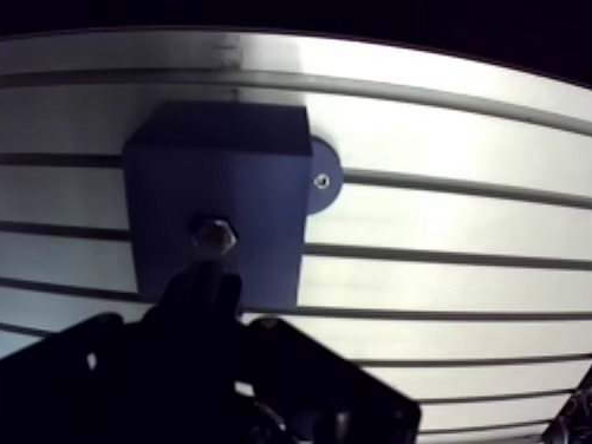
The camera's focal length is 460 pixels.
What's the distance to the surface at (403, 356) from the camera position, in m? 0.322 m, roughly.
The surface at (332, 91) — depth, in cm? I'd estimate 22.7 cm.
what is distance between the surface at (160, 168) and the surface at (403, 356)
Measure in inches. Looks like 9.3 in.
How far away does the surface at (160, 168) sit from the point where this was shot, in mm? The camera is 169 mm from the surface at (160, 168).
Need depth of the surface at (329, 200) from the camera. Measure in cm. The surface at (329, 200) sits about 24.3 cm away.
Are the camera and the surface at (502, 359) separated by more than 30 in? No.
